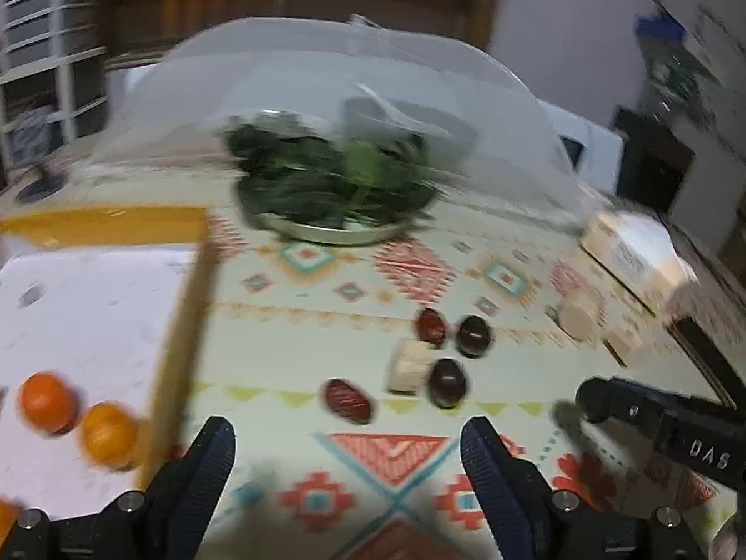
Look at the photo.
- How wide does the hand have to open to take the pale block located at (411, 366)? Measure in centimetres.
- ~2 cm
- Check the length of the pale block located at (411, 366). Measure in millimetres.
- ~34 mm
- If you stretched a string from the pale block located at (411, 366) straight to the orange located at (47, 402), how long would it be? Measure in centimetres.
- ~20 cm
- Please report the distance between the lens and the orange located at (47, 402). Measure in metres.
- ~0.15 m
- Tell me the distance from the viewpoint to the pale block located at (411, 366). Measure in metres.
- ~0.21 m
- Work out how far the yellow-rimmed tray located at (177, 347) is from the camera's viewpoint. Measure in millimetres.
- ~190 mm
